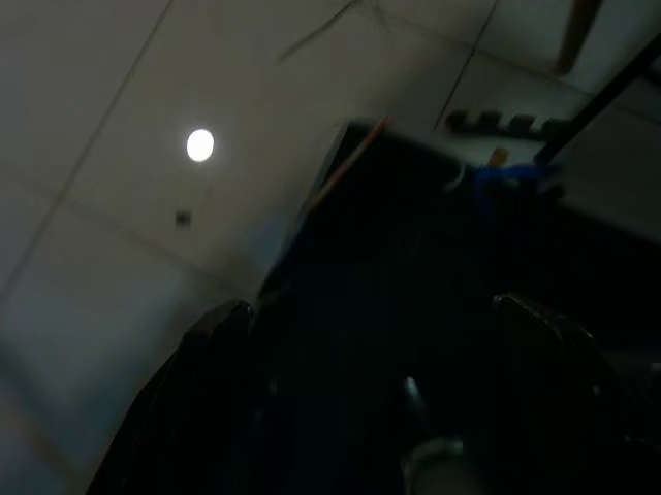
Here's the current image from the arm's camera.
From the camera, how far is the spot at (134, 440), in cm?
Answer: 6.6
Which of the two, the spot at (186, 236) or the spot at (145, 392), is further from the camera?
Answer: spot at (186, 236)
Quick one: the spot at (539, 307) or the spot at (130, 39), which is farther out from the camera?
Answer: spot at (130, 39)
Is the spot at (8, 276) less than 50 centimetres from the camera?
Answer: no
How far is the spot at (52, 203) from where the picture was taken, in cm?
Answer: 75.2
